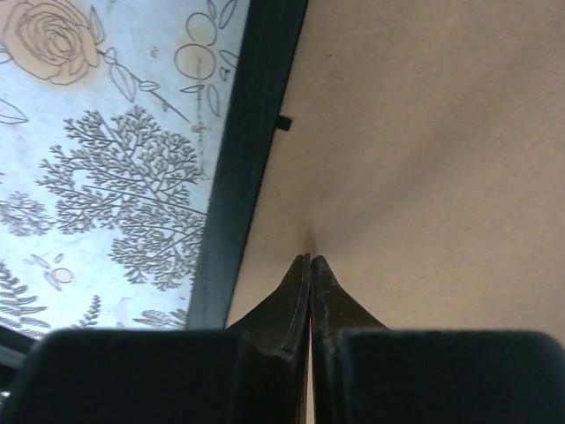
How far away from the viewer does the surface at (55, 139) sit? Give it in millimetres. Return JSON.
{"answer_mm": 134}
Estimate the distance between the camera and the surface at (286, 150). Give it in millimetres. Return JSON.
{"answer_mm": 135}
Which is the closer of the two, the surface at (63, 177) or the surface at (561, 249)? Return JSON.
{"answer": "surface at (63, 177)"}
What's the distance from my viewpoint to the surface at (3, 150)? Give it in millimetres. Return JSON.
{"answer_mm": 135}
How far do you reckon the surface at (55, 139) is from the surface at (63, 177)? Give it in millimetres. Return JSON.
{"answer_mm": 14}
